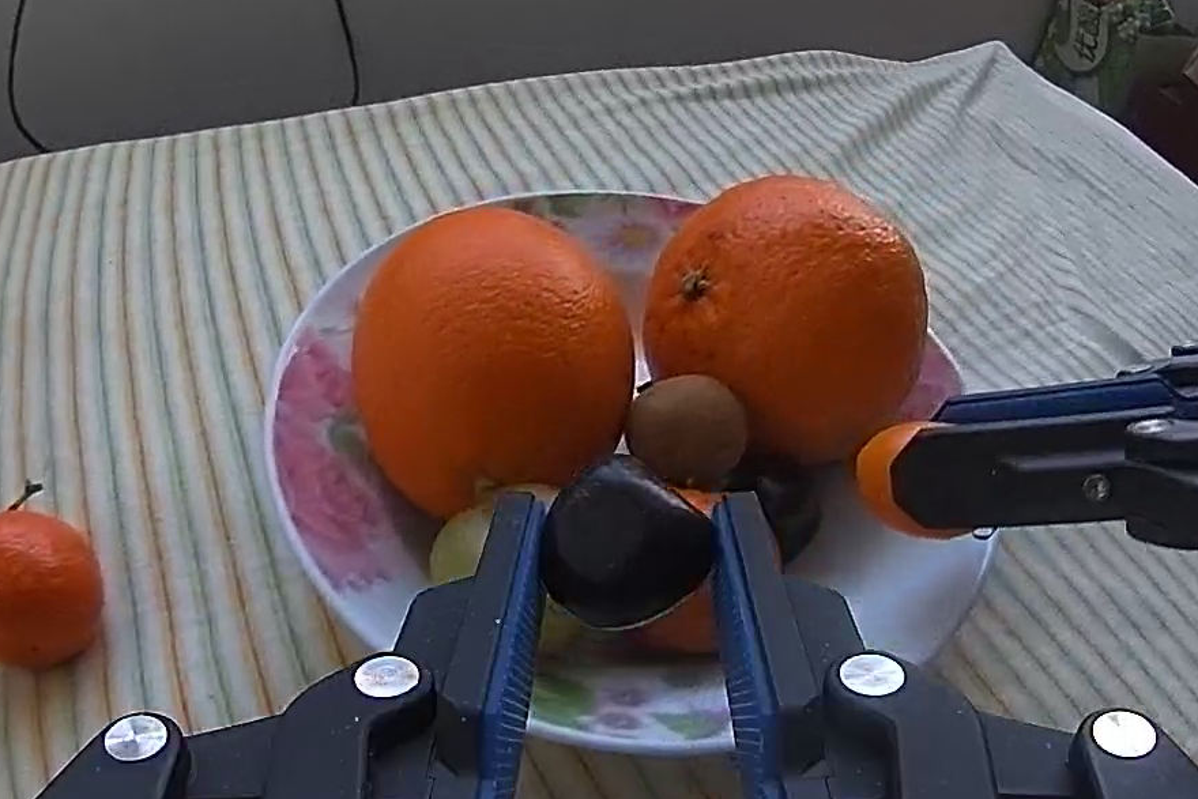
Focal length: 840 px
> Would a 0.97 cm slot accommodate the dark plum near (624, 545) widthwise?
No.
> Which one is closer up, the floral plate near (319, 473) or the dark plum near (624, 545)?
The dark plum.
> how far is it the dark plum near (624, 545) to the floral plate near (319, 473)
Around 0.09 m.
